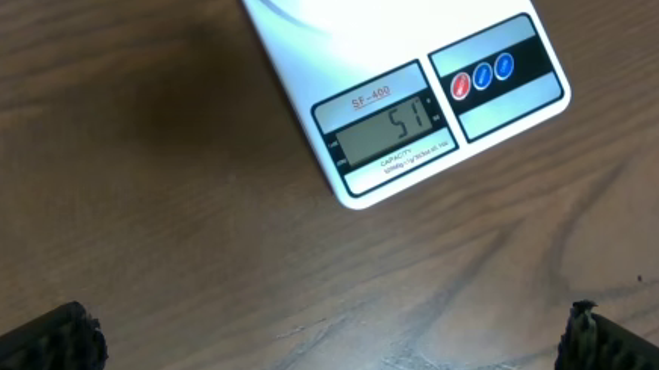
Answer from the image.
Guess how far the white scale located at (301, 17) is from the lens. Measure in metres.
Somewhere near 0.260 metres.

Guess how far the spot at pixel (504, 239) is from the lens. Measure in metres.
Somewhere near 0.283 metres.

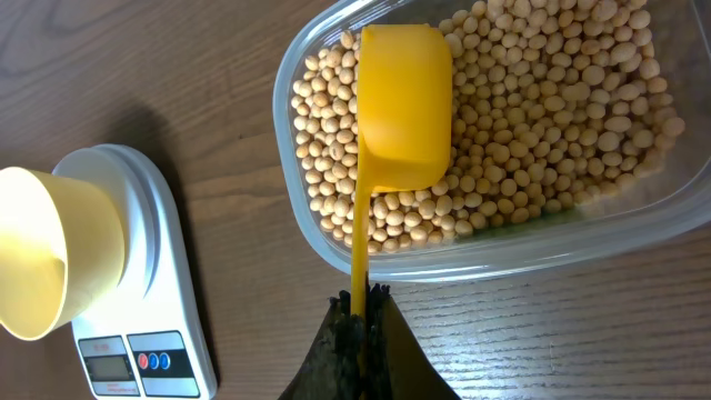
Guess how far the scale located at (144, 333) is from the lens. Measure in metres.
Somewhere near 0.287 metres.

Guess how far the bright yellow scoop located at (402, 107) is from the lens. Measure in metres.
Somewhere near 0.116 metres.

